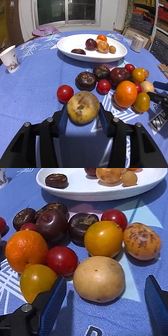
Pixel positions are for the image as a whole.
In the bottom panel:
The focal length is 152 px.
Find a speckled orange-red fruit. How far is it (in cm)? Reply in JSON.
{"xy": [142, 240], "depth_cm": 13.5}
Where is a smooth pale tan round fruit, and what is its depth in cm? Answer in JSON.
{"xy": [98, 278], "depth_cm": 11.5}
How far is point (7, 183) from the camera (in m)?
0.35
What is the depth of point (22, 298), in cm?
13.2
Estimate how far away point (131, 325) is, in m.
0.11
